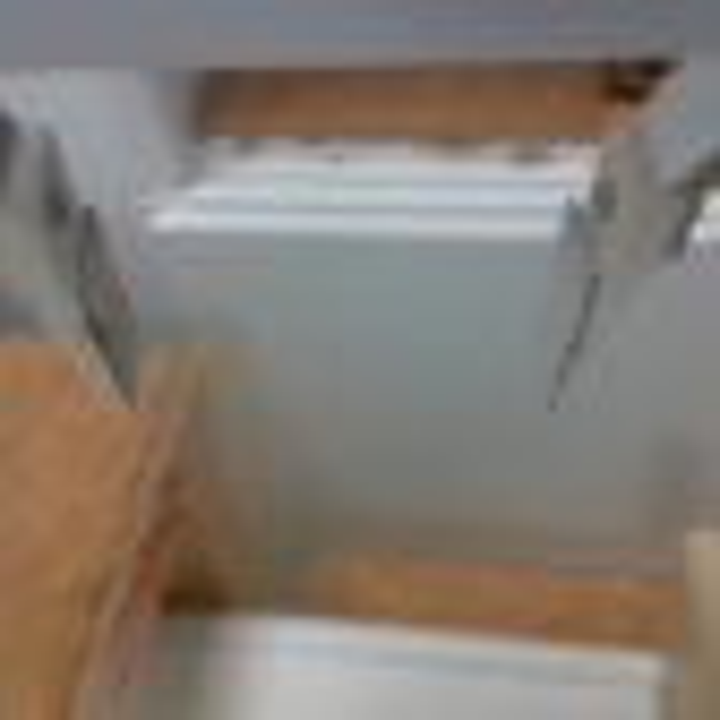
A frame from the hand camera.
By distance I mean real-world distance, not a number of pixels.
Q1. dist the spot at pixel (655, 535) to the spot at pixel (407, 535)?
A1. Approx. 4.9 inches

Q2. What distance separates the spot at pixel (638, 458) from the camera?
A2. Approx. 16.0 inches

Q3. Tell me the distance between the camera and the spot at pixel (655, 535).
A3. Approx. 17.6 inches

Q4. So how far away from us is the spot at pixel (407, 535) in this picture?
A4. Approx. 18.7 inches

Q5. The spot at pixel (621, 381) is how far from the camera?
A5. Approx. 14.6 inches

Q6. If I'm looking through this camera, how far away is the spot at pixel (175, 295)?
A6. Approx. 14.2 inches

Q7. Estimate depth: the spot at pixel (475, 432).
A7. Approx. 15.9 inches

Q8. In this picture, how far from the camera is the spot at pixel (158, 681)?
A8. Approx. 14.5 inches

